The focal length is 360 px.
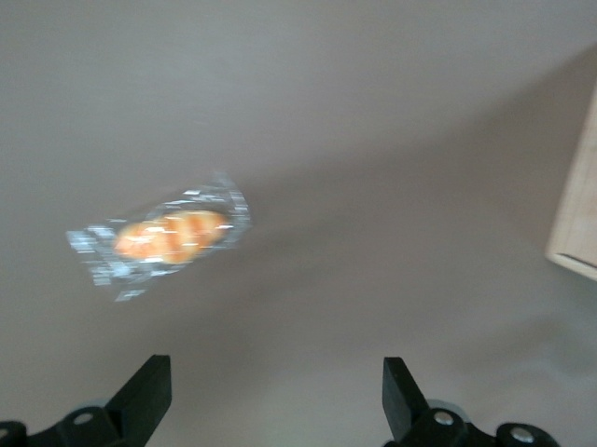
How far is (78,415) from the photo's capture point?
102mm

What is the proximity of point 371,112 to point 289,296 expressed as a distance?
277 mm

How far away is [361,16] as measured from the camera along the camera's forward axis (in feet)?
1.420

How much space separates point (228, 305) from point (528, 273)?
48.0 centimetres

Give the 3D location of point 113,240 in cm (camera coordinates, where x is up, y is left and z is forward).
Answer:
(-1.5, 23.7, 45.4)

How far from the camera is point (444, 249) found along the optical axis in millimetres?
546

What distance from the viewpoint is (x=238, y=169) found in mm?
459

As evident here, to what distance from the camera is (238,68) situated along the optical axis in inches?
16.77

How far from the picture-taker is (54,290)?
0.461 m

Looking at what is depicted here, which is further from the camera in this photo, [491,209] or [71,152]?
[491,209]

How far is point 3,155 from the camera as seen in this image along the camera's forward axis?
0.409 meters

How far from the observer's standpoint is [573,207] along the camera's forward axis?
0.544 meters

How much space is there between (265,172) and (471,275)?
0.361 meters

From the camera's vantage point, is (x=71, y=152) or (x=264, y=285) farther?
(x=264, y=285)

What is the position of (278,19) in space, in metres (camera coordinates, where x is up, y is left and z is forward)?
(0.244, 0.026, 0.418)

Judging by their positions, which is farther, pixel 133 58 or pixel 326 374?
pixel 326 374

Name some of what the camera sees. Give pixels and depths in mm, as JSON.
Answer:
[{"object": "cabinet", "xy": [578, 205], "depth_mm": 536}]

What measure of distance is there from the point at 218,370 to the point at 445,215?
404 millimetres
